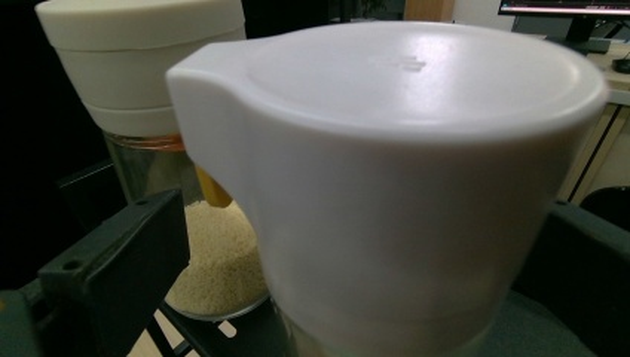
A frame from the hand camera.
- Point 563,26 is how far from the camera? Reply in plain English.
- The depth is 1527 millimetres.
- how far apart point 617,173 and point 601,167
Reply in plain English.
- approx 52 millimetres
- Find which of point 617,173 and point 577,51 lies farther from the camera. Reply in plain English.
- Point 577,51, by depth.
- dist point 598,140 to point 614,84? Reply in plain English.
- It's about 195 millimetres.
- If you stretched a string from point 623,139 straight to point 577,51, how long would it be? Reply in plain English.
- Roughly 462 millimetres.
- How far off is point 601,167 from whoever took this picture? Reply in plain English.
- That's 1173 millimetres.
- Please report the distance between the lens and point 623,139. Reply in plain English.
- Estimated at 1109 millimetres.
